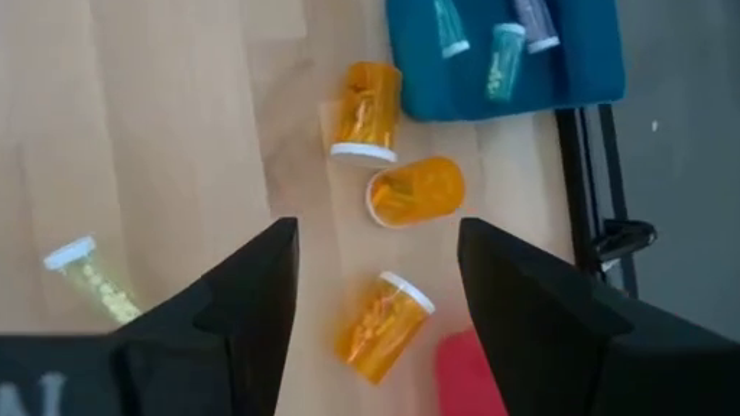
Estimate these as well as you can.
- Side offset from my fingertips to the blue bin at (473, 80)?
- 11.7 cm to the right
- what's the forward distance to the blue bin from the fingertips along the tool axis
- roughly 31.2 cm
